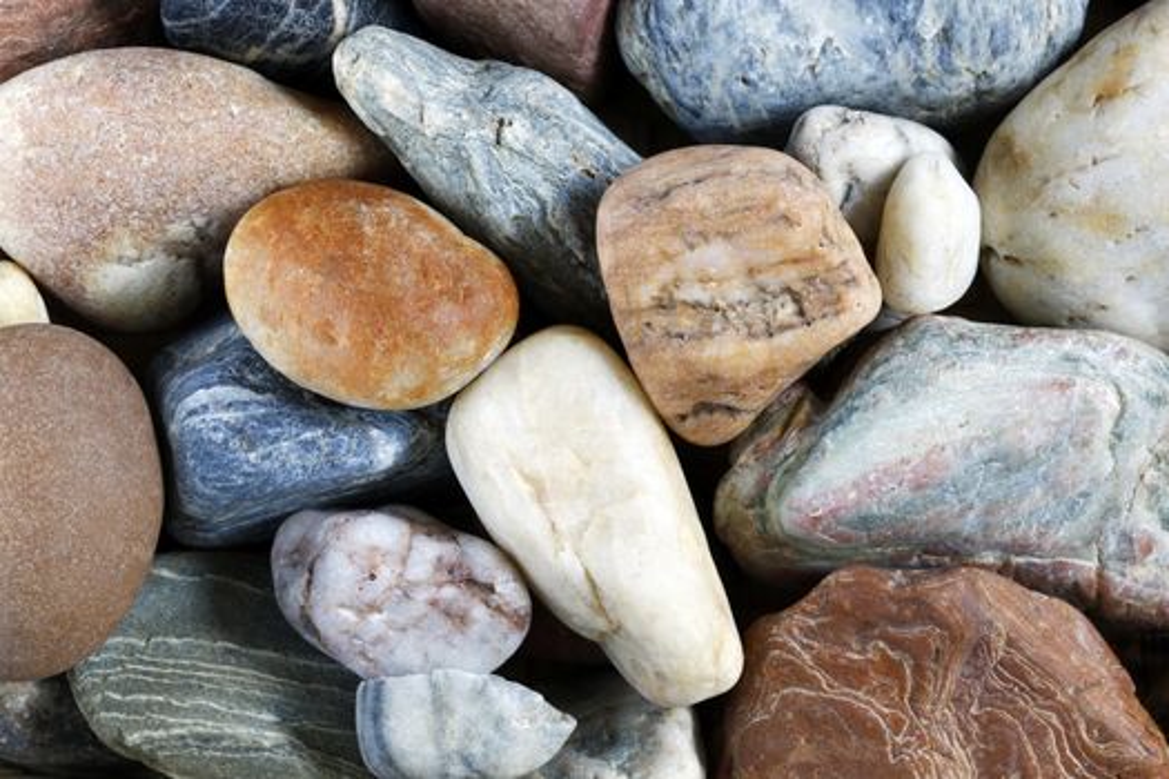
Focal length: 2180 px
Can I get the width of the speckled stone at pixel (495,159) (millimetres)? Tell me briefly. 24 millimetres or so.
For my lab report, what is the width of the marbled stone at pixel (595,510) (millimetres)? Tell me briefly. Something like 26 millimetres.
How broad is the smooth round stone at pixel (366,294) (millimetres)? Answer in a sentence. It measures about 29 millimetres.
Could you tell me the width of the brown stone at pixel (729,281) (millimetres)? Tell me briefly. Roughly 37 millimetres.
